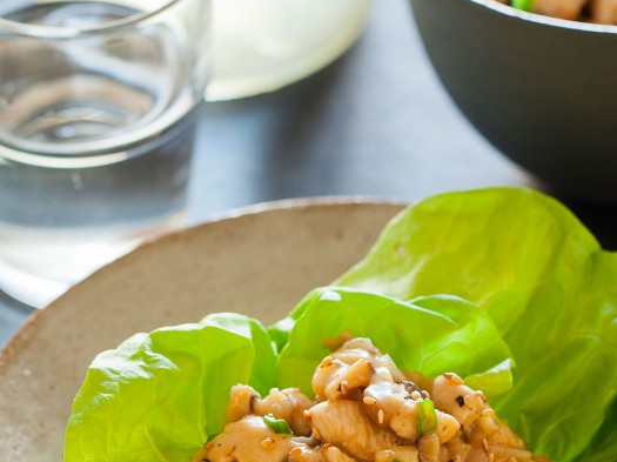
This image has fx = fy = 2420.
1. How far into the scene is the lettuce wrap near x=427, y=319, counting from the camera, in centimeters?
about 59.4 cm
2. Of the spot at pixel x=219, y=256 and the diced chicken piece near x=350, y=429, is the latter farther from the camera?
no
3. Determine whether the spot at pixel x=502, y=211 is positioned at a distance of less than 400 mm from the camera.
no
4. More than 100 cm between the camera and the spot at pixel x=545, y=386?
no
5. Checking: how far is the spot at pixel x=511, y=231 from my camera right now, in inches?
about 24.4 in
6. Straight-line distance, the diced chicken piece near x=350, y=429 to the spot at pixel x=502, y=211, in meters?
about 0.091 m
